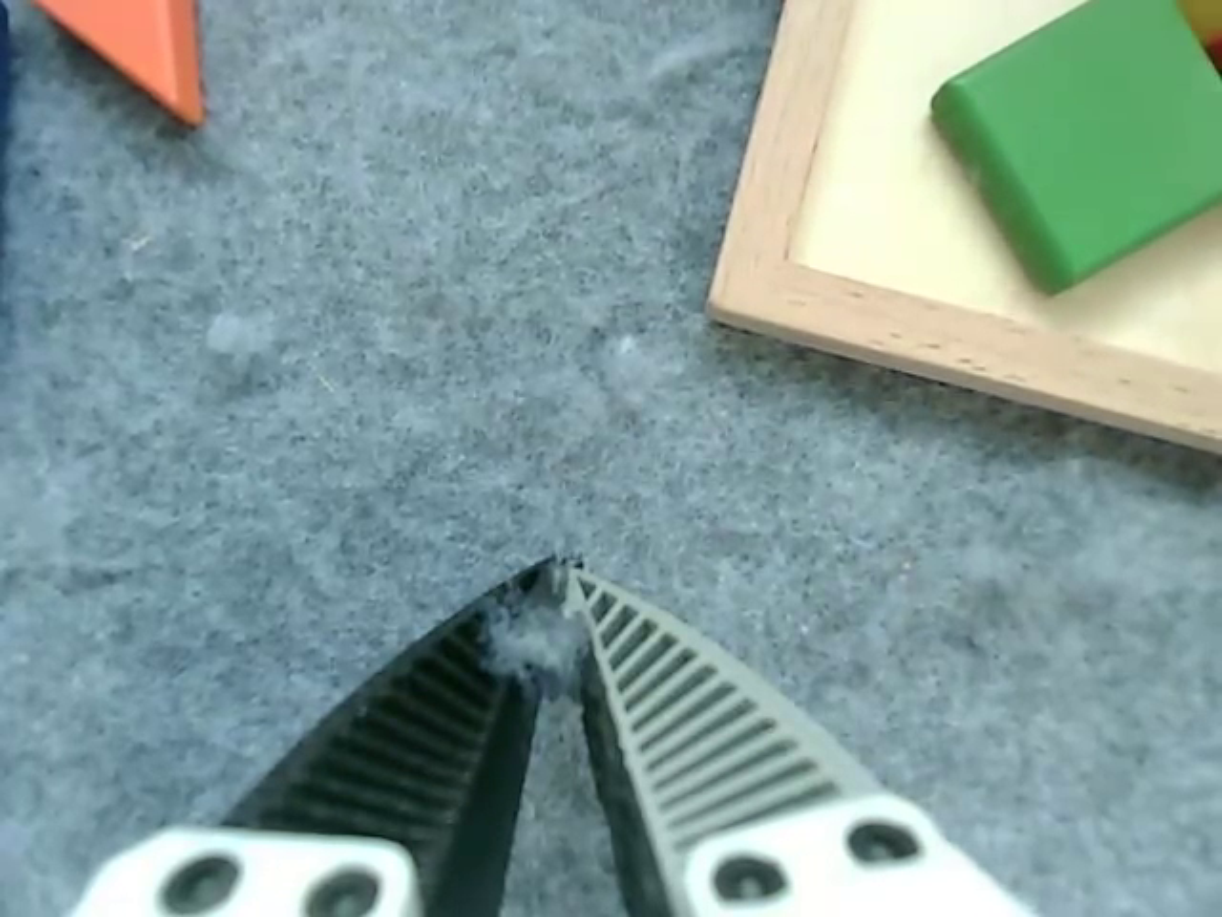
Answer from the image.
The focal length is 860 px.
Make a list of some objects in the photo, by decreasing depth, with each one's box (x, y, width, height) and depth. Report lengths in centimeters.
wooden tray: [710, 0, 512, 453]; 13.2 cm
orange wooden block: [34, 0, 170, 126]; 13.1 cm
green wooden block: [932, 0, 290, 292]; 12.3 cm

